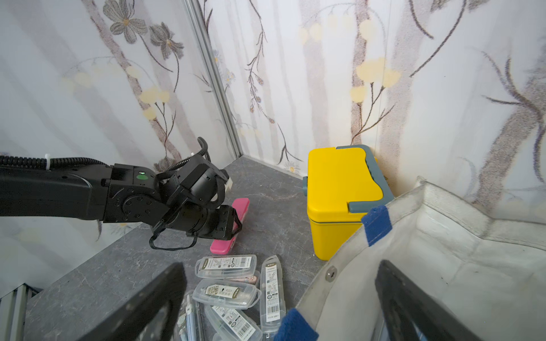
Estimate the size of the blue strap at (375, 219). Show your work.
Physical size ~ 3.5 cm
Endpoints: (373, 208), (380, 238)
Apparent size = sqrt((380 - 373)**2 + (238 - 208)**2) = 31 px
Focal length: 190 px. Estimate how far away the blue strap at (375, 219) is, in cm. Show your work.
Depth = focal length * physical size / apparent size = 190 * 3.5 / 31 = 21.5 cm
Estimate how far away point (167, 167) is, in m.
0.723
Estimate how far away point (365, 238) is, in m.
0.212
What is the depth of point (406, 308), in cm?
7.5
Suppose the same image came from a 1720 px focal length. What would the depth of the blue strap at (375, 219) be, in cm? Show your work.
Depth = focal length * physical size / apparent size = 1720 * 3.5 / 31 = 194.2 cm
